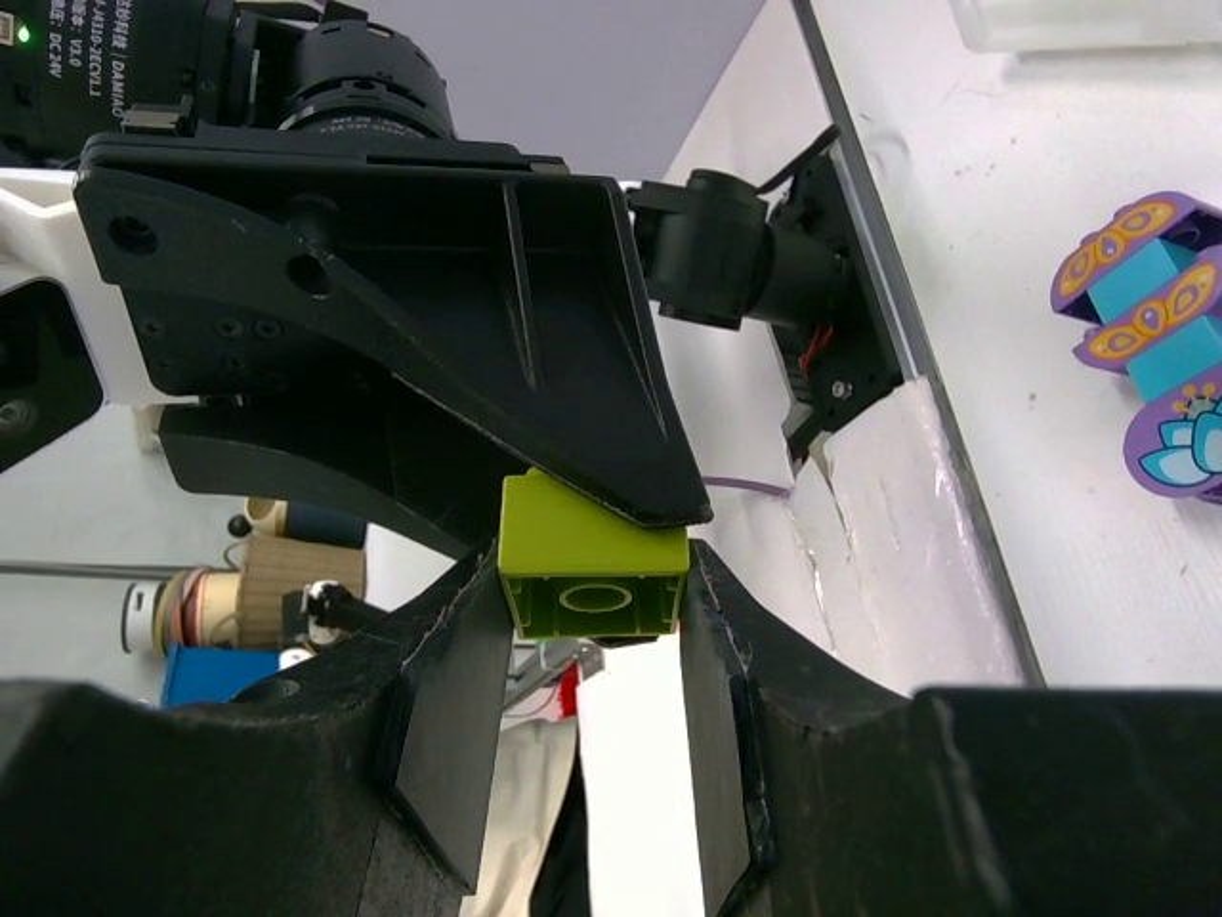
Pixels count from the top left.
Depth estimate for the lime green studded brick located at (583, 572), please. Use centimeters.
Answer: 12.4cm
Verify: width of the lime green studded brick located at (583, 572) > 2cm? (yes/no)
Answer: yes
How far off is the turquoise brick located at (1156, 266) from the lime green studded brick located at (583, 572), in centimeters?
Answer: 28.0cm
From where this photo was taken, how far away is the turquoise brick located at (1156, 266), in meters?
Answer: 0.284m
